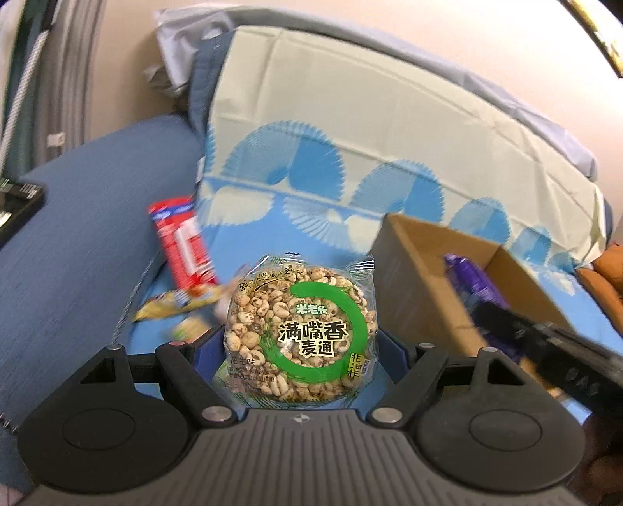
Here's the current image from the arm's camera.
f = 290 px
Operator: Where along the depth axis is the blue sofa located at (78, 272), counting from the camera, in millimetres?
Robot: 177 millimetres from the camera.
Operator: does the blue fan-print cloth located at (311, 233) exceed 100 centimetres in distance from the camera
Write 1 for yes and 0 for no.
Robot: 0
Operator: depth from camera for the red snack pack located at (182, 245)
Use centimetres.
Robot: The depth is 33.9 centimetres.
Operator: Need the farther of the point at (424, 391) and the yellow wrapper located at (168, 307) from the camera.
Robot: That would be the yellow wrapper located at (168, 307).
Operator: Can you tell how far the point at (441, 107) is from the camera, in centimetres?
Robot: Looks like 60.2 centimetres.
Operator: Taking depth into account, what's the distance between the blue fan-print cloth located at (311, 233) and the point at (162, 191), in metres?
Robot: Approximately 0.323 metres.
